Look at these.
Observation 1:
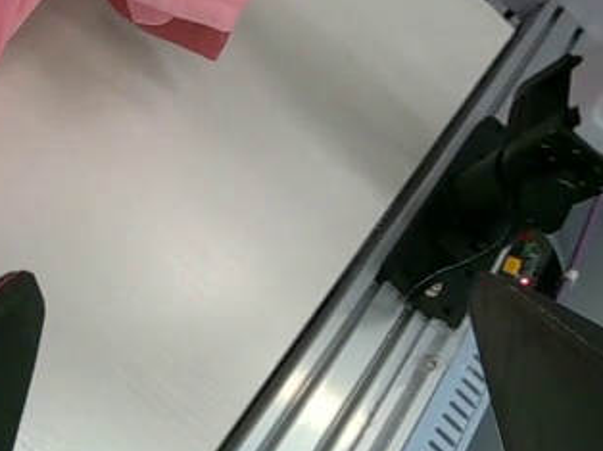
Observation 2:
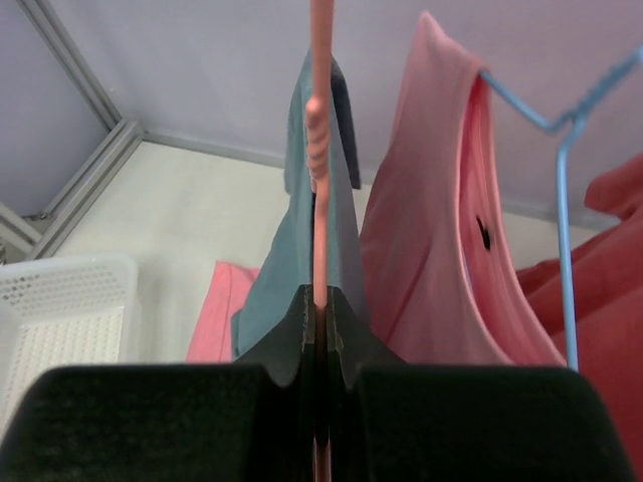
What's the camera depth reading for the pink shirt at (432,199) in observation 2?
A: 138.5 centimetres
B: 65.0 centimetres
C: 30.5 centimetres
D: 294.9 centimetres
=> C
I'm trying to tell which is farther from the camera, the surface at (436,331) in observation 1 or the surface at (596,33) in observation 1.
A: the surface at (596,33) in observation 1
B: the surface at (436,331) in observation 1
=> A
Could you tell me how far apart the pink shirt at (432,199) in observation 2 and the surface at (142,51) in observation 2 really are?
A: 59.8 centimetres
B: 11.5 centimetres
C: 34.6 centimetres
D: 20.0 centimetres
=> A
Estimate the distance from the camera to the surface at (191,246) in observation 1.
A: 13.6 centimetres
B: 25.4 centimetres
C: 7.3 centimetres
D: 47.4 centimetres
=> D
